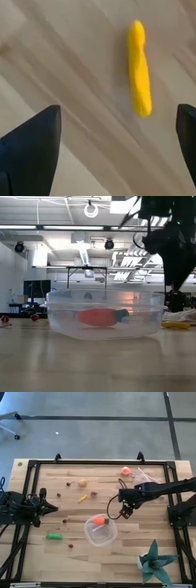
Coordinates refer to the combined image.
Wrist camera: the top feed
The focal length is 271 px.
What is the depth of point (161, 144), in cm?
20.4
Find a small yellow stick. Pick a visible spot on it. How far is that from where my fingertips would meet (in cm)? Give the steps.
Where the fingertips would meet: at (121, 116), depth ≈ 10.9 cm
Small yellow stick: at (139, 71), depth ≈ 18.6 cm
Forward = object depth - fingertip depth = 18.6 - 10.9 = 7.7 cm
Right of the fingertips ≈ 1.9 cm
Down from the fingertips ≈ -1.8 cm
Distance = √(forward² + right² + down²) = √(7.7² + 1.9² + (-1.8)²) = 8.1 cm
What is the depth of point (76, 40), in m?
0.195
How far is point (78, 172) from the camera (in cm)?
21.4
